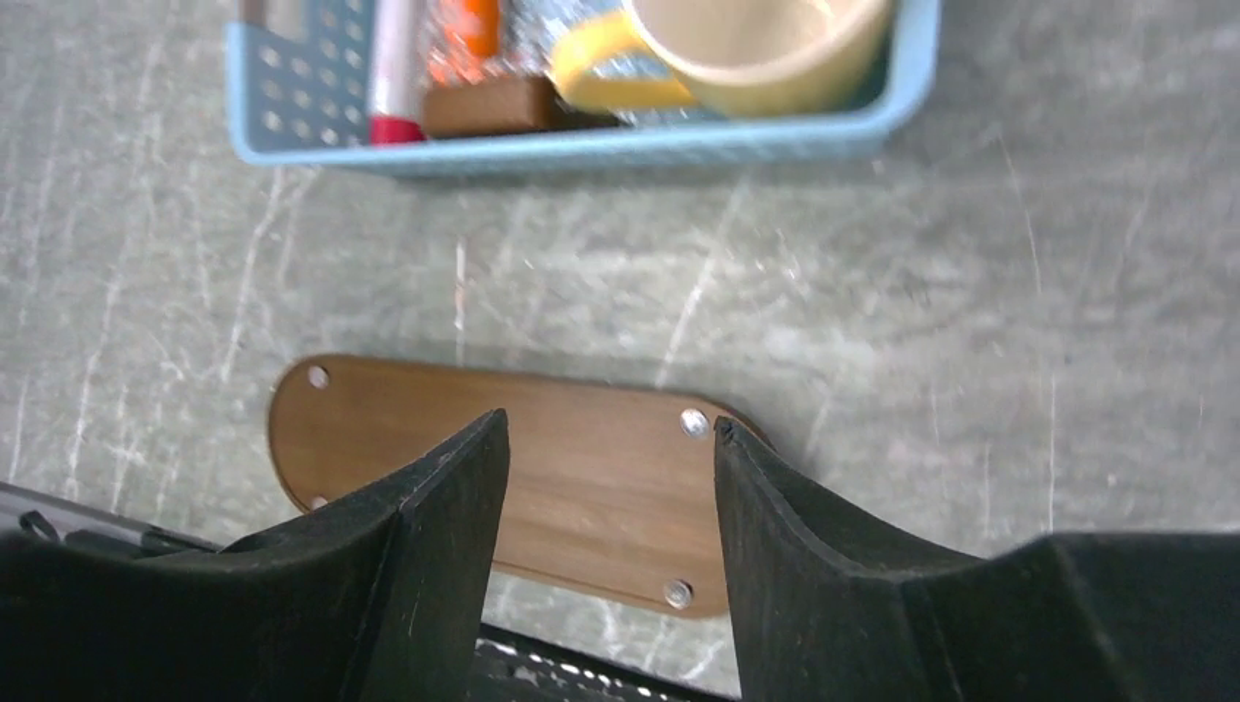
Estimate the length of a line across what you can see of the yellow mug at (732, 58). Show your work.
Actual size ≈ 10.3 cm
Endpoints: (550, 58), (873, 58)
Apparent size = 873 - 550 = 323 px
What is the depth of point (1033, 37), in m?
0.24
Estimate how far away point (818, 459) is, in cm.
28.4
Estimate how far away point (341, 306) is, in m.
0.39
